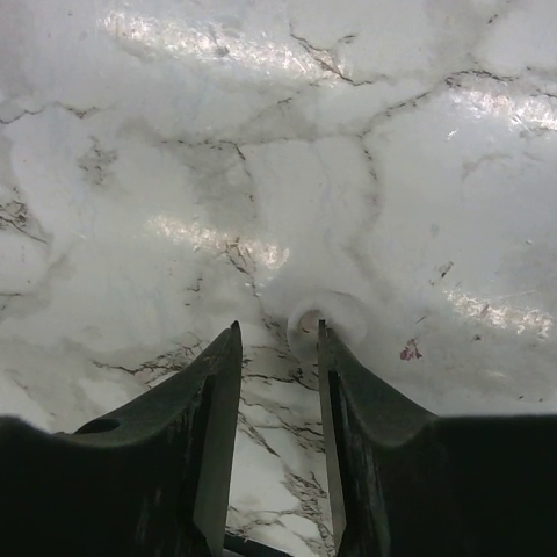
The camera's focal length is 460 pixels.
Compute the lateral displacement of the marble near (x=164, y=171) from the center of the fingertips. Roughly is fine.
40 millimetres left
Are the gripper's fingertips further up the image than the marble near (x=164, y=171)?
no
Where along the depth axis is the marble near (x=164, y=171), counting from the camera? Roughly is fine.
159 millimetres
